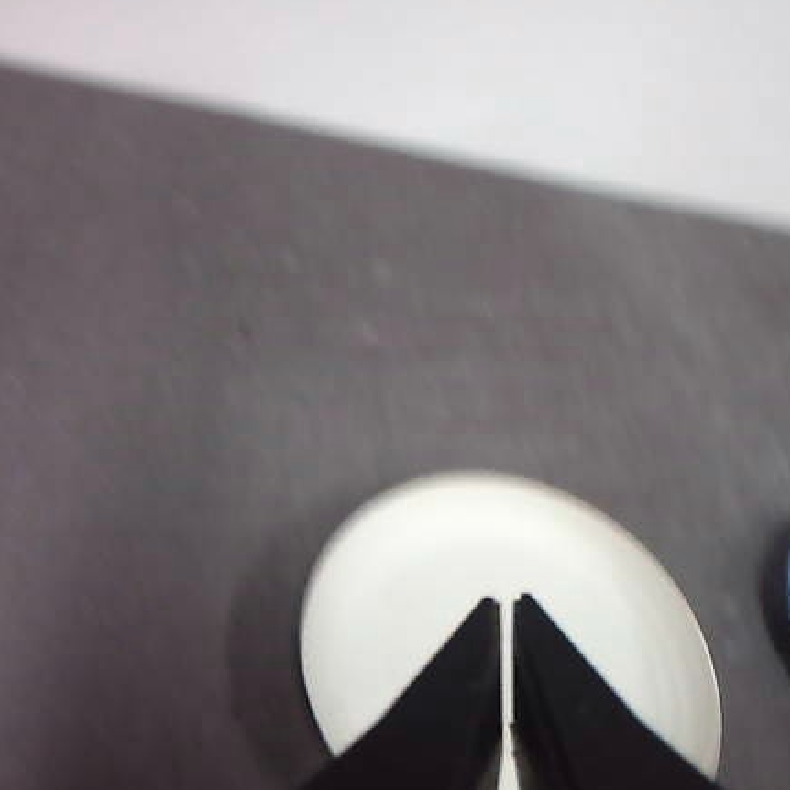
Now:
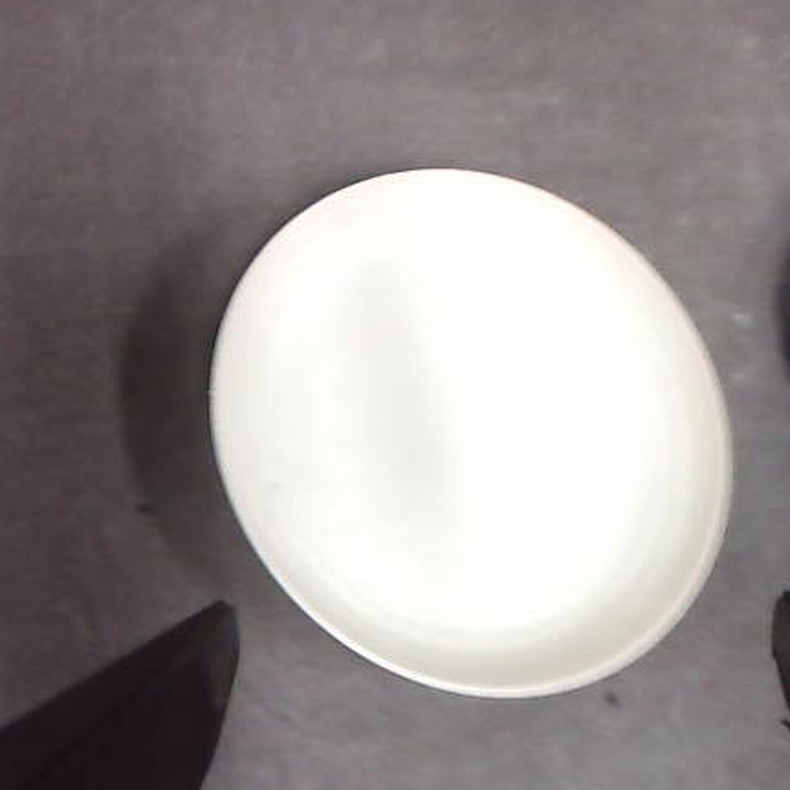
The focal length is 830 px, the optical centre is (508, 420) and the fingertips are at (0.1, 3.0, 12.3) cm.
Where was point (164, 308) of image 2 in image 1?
[256, 591]
